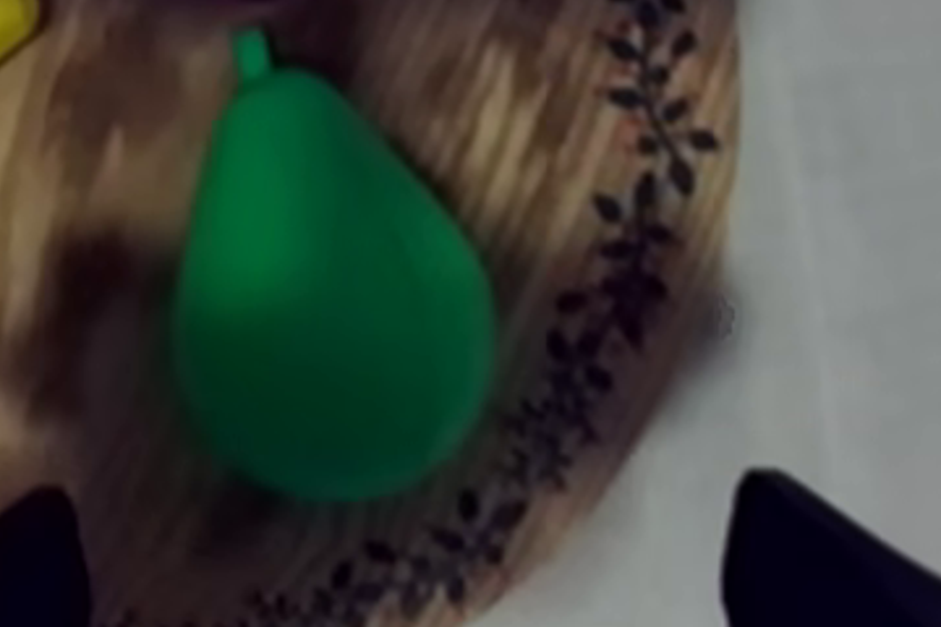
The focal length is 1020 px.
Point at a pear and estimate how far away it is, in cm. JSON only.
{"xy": [325, 291], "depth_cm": 17.1}
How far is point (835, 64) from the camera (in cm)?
24.1
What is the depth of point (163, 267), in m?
0.215
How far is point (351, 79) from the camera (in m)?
0.219
